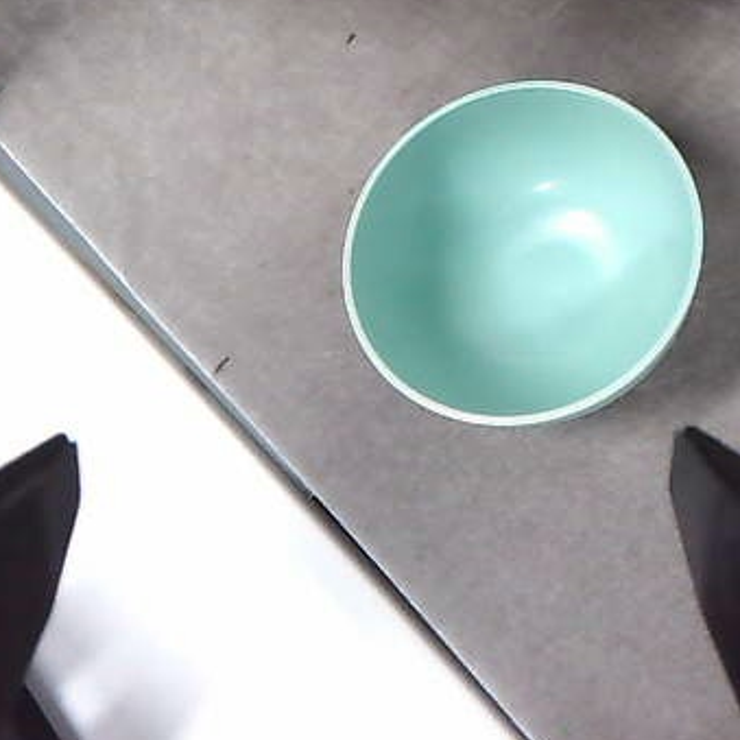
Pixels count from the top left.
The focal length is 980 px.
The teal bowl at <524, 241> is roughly 11.7 centimetres across.
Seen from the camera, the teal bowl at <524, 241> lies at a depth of 37.4 centimetres.
